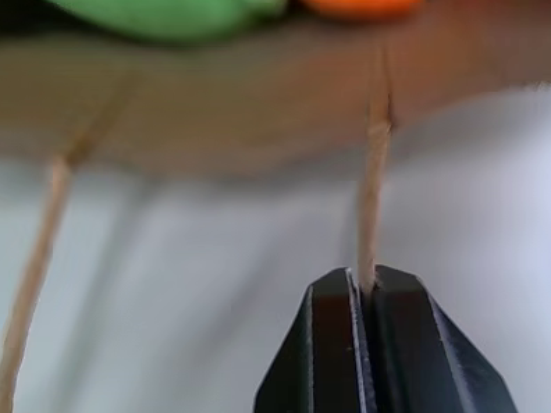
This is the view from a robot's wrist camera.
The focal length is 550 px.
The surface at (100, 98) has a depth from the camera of 14 cm.
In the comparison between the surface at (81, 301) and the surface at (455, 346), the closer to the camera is the surface at (455, 346).
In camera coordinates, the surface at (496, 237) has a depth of 13 cm.
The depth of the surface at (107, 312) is 14 cm.
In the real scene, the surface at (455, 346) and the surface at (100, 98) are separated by 11 cm, point to point.
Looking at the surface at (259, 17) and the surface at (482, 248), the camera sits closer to the surface at (482, 248).
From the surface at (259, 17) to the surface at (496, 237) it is 9 cm.
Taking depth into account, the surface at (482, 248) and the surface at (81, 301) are 10 cm apart.
